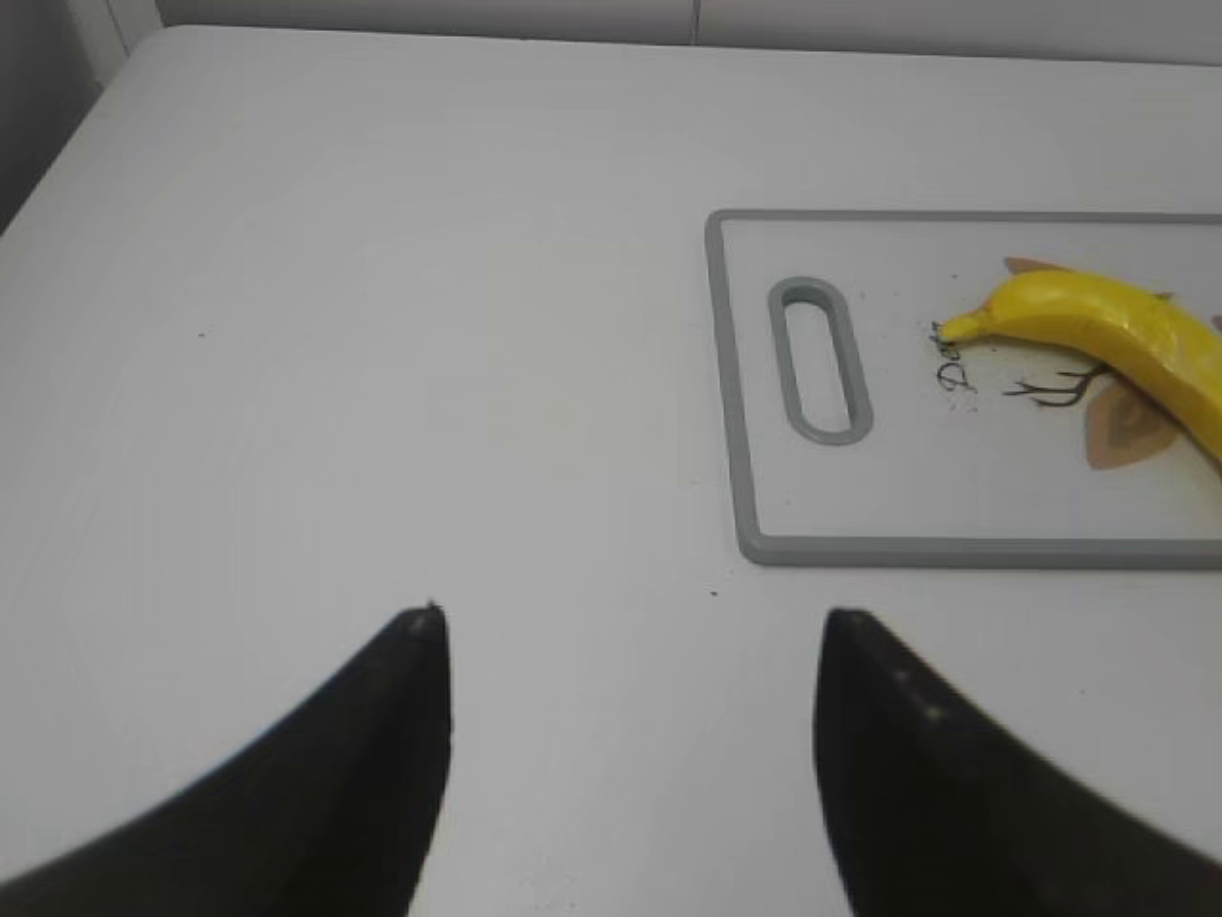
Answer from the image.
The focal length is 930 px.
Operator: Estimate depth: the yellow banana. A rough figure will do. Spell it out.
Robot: forty-two centimetres
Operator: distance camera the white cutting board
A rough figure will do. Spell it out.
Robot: forty-two centimetres
